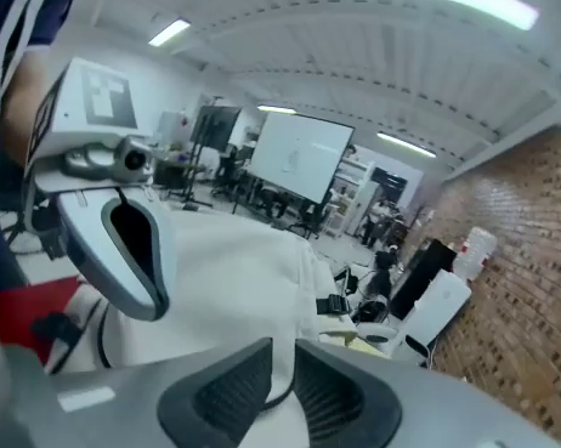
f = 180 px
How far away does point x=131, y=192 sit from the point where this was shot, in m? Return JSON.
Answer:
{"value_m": 0.132}
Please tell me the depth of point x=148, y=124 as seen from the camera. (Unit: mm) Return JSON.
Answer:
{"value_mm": 3328}
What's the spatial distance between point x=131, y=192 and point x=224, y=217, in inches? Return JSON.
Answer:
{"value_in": 7.2}
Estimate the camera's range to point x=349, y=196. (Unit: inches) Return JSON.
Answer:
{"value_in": 170.5}
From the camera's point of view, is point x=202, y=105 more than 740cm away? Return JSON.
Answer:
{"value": false}
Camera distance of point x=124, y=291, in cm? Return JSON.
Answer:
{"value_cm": 8.4}
